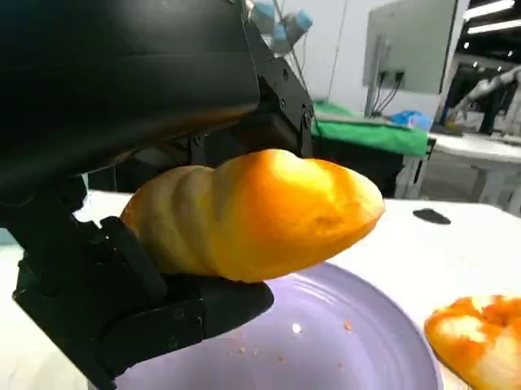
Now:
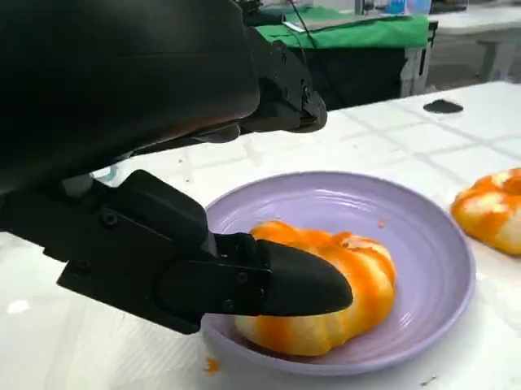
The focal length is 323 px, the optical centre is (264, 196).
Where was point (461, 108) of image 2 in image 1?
[448, 222]
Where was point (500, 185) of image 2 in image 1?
[480, 310]
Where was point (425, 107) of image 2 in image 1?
[414, 212]
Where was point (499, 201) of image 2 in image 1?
[477, 328]
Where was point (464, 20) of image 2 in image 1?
[460, 144]
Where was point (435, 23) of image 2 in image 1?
[434, 140]
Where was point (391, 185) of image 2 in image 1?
[365, 284]
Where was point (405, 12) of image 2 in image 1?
[408, 125]
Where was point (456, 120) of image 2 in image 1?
[442, 232]
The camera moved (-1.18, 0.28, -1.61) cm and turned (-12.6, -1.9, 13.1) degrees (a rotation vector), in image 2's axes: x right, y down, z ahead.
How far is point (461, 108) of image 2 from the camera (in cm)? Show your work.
Match in image 1: (448, 222)
Lens distortion: small
Corrected for the turn = (448, 222) rotated by (12.6, 1.9, -13.1) degrees = (459, 105)
Shift in y = 105 - 108 = -3 px, too small to triangulate
Depth by eye ~ 51.1 cm
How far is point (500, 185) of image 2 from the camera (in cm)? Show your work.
Match in image 1: (480, 310)
Lens distortion: small
Corrected for the turn = (480, 310) rotated by (12.6, 1.9, -13.1) degrees = (500, 186)
Shift in y = 186 - 185 = 1 px, too small to triangulate
Depth by eye ~ 24.5 cm
